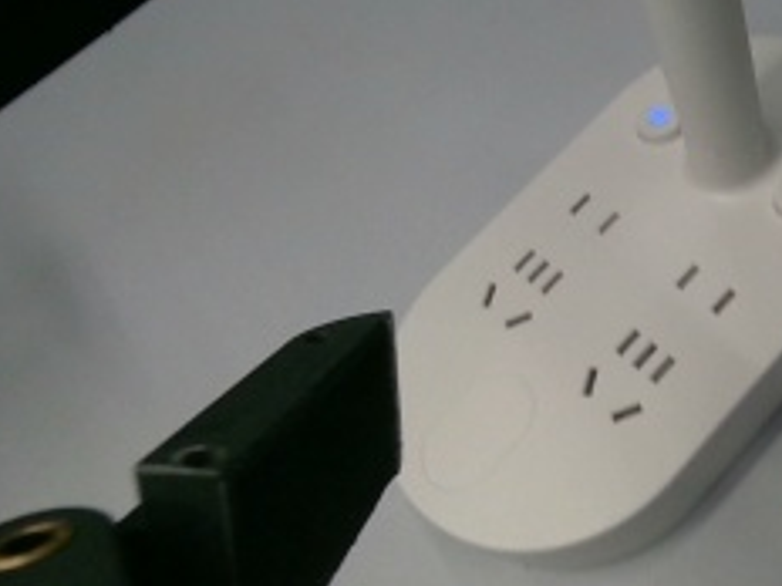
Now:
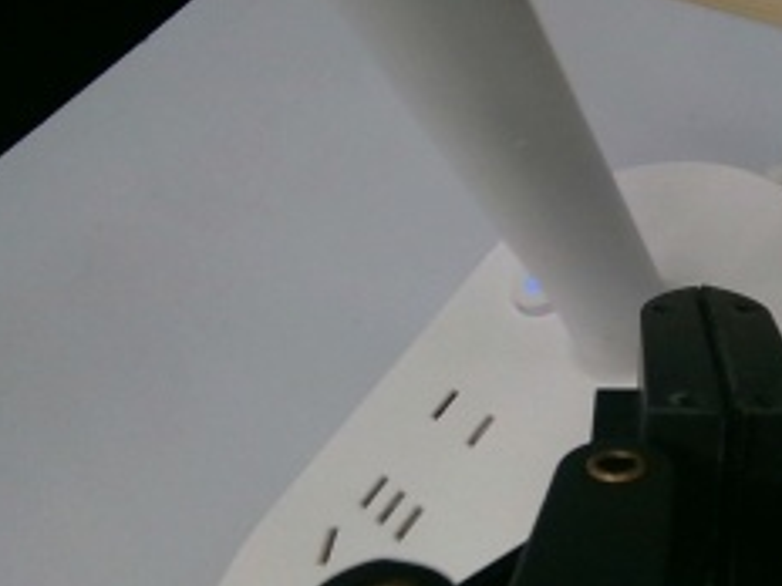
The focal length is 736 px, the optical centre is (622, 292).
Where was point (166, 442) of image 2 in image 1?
[327, 232]
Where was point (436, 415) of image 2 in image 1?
[573, 211]
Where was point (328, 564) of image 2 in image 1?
[490, 307]
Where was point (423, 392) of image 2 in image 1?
[563, 194]
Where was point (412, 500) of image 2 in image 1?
[554, 267]
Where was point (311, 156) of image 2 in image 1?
[442, 10]
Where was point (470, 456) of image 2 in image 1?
[600, 240]
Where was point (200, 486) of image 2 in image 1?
[358, 266]
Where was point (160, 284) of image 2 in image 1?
[310, 108]
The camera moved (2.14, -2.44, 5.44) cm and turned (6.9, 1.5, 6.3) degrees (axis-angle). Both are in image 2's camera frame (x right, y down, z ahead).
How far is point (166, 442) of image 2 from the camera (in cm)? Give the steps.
Match in image 1: (327, 232)
Lens distortion: small
Without the rotation = (327, 232) rotated by (-6.9, -1.5, -6.3) degrees = (304, 355)
Parallax in x = 304 - 166 = 138 px
Pixels from centre = 304 - 622 = -318 px
Depth = (focal length * move right - pixels from centre * move ahead) / parallax = (736 * 2.14 - (-318) * 5.44) / 138 = (1575.04 - (-1729.92)) / 138 = 3304.96 / 138 = 23.9 cm
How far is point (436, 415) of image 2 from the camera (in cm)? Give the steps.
Match in image 1: (573, 211)
Lens distortion: small
Without the rotation = (573, 211) rotated by (-6.9, -1.5, -6.3) degrees = (550, 307)
Parallax in x = 550 - 436 = 114 px
Pixels from centre = 550 - 622 = -72 px
Depth = (focal length * move right - pixels from centre * move ahead) / parallax = (736 * 2.14 - (-72) * 5.44) / 114 = (1575.04 - (-391.68)) / 114 = 1966.72 / 114 = 17.3 cm
